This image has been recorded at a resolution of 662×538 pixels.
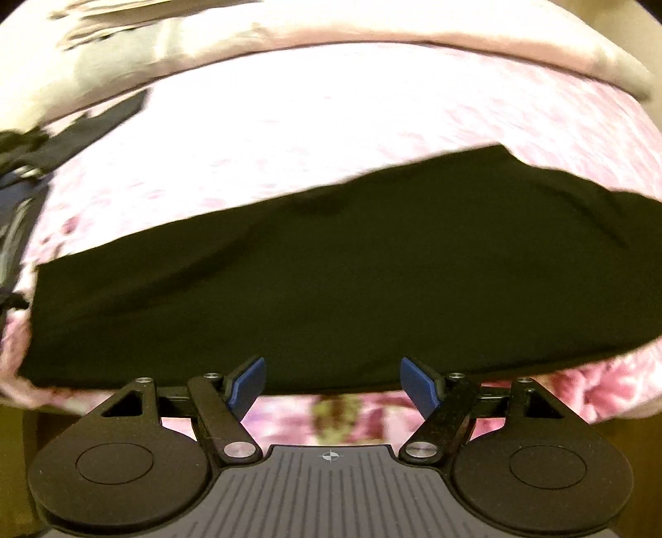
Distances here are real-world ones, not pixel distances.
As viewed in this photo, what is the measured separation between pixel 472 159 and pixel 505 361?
24.5cm

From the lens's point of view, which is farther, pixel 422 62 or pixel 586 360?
pixel 422 62

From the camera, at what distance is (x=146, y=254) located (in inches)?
12.95

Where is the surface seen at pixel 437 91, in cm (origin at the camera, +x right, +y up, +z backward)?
(18.1, 32.4, -40.1)

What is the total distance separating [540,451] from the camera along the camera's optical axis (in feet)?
0.16

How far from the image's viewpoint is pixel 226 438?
0.206ft

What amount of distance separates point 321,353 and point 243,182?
23.5 cm

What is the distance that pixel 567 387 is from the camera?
22.8 cm

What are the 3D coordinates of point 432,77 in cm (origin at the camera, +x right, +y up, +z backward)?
(18.7, 37.6, -42.4)

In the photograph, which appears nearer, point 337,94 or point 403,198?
point 403,198

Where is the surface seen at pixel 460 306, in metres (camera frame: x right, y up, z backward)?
(0.125, -0.013, -0.267)

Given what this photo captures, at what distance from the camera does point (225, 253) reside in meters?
0.32

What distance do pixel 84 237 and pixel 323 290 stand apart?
1.265 ft

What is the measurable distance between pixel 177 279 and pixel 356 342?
0.659 ft

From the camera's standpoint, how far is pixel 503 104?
0.39 meters

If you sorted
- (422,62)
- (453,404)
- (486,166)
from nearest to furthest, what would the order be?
(453,404)
(486,166)
(422,62)

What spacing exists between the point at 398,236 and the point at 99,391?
1.237 feet

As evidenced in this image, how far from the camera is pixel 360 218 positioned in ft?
1.03

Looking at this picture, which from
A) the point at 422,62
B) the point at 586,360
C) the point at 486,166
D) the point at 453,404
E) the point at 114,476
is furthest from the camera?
the point at 422,62

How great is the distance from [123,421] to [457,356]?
253 millimetres

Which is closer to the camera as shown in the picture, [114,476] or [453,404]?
[114,476]

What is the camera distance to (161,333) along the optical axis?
28.8 cm

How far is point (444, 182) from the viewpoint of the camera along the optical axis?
321 mm
